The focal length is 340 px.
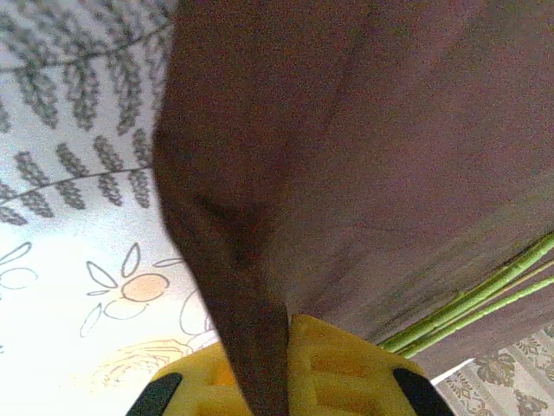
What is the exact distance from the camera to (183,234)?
0.069 metres

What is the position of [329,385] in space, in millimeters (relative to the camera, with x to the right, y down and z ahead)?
(9, 31, 59)

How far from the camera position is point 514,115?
90 millimetres

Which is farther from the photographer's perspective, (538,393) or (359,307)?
(538,393)

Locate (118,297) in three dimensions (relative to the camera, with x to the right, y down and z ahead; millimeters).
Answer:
(-37, 20, 76)

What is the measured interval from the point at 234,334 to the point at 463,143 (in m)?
0.076

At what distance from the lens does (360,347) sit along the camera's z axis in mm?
72

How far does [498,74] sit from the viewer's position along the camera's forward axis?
0.075 m

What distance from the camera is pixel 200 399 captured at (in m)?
0.058

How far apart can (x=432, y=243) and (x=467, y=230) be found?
0.059ft

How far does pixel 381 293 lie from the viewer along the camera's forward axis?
14.5 centimetres

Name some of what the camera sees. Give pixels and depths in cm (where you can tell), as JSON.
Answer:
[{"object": "stems", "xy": [472, 303]}, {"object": "paper", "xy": [260, 260], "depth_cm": 8.7}]

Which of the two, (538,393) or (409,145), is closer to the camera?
(409,145)

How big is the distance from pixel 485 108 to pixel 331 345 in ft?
0.224

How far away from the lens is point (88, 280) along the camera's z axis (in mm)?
68

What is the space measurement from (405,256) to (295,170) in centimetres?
7.6

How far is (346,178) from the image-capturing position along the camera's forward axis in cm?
8.1

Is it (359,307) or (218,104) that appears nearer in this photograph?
(218,104)
